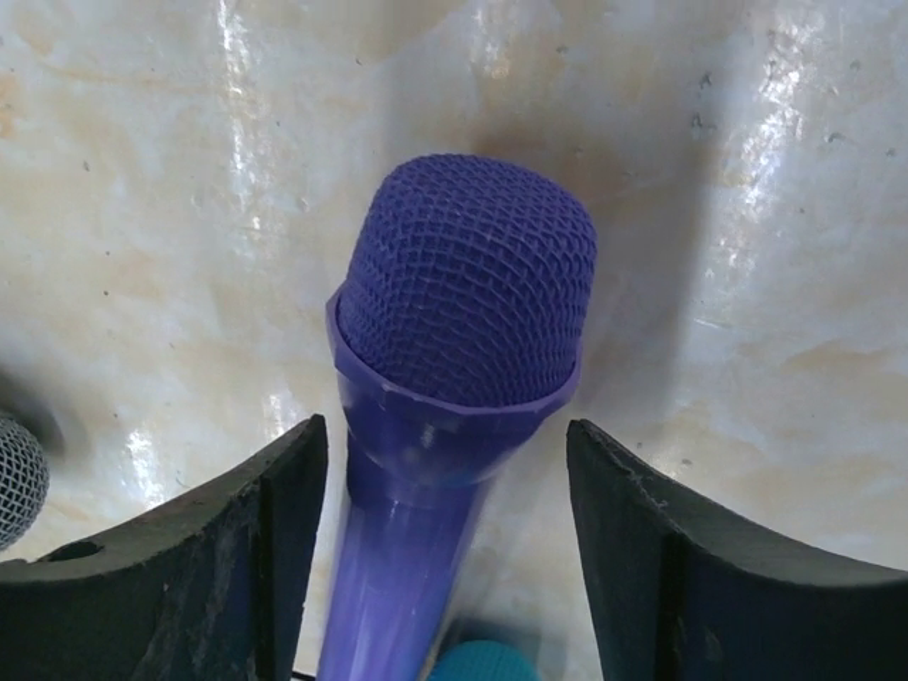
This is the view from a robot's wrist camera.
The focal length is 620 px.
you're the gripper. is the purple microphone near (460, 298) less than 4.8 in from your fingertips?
yes
